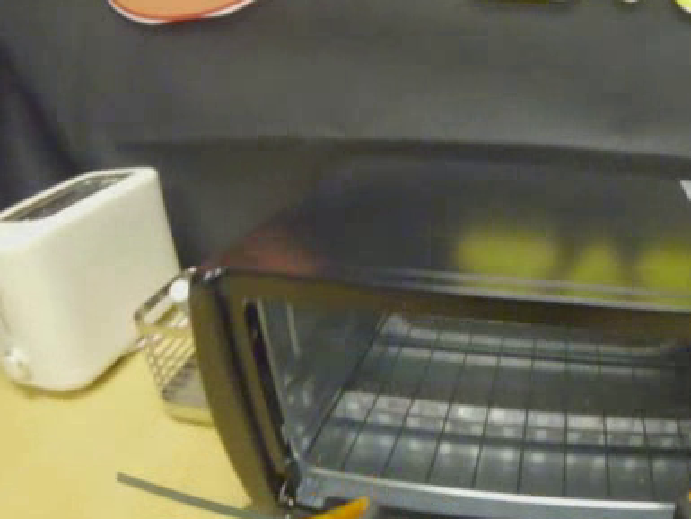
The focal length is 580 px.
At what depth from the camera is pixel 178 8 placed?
601mm

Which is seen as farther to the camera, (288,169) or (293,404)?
(288,169)

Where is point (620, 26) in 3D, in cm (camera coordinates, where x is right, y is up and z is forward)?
(25.7, 28.0, 49.4)

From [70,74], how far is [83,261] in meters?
0.355

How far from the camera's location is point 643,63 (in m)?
0.498

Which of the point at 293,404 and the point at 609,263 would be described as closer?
the point at 609,263

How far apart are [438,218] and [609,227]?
88 millimetres

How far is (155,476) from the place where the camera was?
391 millimetres

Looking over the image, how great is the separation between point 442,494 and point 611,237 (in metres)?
0.188

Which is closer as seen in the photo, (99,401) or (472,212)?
(472,212)

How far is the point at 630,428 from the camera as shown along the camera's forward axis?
0.324 metres

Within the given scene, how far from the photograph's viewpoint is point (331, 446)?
0.335 m

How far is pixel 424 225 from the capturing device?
283 millimetres

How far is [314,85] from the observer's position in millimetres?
596

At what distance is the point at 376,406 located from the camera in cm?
36.7

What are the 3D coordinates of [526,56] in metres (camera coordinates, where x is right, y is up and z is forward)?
(0.169, 0.239, 0.533)

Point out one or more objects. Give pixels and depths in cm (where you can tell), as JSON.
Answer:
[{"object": "white pop-up toaster", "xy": [69, 272], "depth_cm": 46.7}, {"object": "black toaster oven", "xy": [553, 263], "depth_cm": 23.0}, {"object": "wire rack", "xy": [517, 426]}, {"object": "small wire basket", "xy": [171, 349]}]

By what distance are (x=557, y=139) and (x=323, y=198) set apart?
0.319 meters
